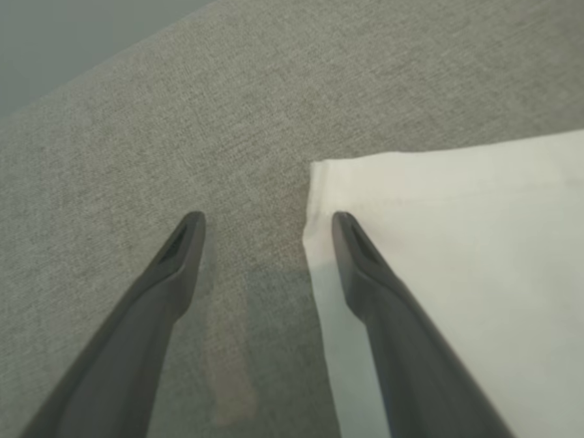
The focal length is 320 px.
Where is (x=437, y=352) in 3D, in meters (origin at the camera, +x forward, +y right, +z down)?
(0.065, 0.028, 0.026)

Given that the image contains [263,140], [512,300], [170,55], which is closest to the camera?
[512,300]

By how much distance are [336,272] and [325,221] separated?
1.7cm

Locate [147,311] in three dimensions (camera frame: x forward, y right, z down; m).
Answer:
(0.069, -0.032, 0.021)

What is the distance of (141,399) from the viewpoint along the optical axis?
64 mm

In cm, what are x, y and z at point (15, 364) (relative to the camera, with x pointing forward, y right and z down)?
(10.4, -9.9, 5.3)

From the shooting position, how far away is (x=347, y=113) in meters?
0.12

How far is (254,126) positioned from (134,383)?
9.4 centimetres

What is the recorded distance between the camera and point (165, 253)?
83 mm

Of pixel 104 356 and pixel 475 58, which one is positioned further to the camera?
pixel 475 58

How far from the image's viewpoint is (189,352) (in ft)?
0.33

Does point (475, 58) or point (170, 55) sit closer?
point (475, 58)

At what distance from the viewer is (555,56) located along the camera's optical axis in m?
0.12

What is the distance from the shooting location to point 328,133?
0.12 meters

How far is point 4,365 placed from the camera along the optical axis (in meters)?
0.10

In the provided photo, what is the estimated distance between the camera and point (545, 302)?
0.324ft

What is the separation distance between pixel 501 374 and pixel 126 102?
17.1cm

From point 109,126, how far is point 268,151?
0.249 feet

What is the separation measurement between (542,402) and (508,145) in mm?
78

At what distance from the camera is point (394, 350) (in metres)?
0.07

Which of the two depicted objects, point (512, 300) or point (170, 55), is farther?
point (170, 55)

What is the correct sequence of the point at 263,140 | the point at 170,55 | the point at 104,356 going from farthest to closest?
the point at 170,55, the point at 263,140, the point at 104,356

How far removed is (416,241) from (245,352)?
0.07 metres
